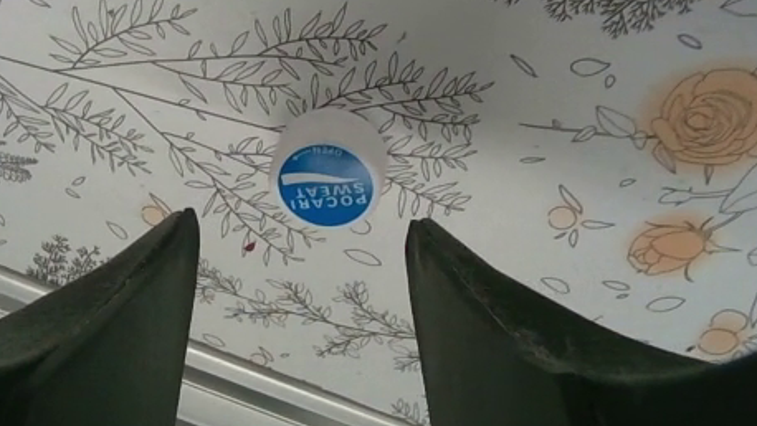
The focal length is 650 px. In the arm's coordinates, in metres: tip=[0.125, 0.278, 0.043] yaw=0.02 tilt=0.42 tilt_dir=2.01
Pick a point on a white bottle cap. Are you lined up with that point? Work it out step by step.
White bottle cap: at (329, 159)
Going straight down, the gripper lands at: (314, 188)
Offset right in the picture ≈ 0.003 m
Offset up in the picture ≈ 0.008 m
Picture right, in the arm's axes = (cos(yaw), sin(yaw)) = (cos(0.02), sin(0.02)) = (1.000, 0.020)
Picture up, in the arm's axes = (-sin(yaw), cos(yaw)) = (-0.020, 1.000)
Move = offset right · picture right + offset up · picture up = 0.003 · (1.000, 0.020) + 0.008 · (-0.020, 1.000) = (0.003, 0.008) m
Target = tip + move = (0.125, 0.278) + (0.003, 0.008) = (0.128, 0.286) m
Distance to move = √(0.003² + 0.008²) = 0.009 m
Lined up (within 0.02 m)? 0.009 < 0.02, so yes
